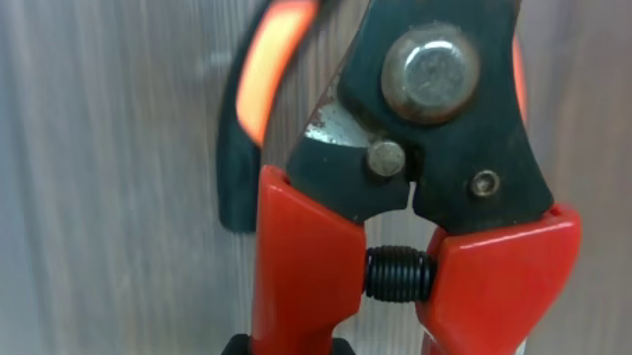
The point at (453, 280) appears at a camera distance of 7.3 centimeters.
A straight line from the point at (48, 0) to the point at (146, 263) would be 8.2 centimeters long.
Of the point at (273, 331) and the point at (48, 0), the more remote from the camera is the point at (48, 0).
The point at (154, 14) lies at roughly 12.8 centimeters from the camera.
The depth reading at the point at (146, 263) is 14.3 centimeters.
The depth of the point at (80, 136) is 13.1 centimeters.
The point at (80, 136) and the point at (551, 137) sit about 14.9 centimeters from each other.
